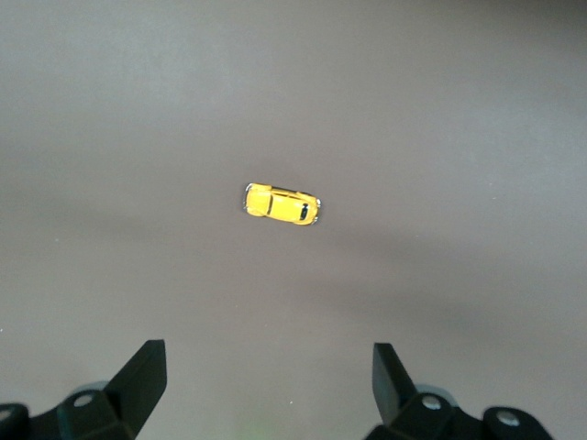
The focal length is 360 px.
What is the direct line distance between point 50,309 and point 42,187? Report lengths in millimeters.
The distance from point 50,309 to point 42,187 is 204 mm.
Let me know the depth of the car @ 282,205. Report lengths in millimeters.
The depth of the car @ 282,205 is 507 mm.
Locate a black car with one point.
This photo doesn't show any black car.
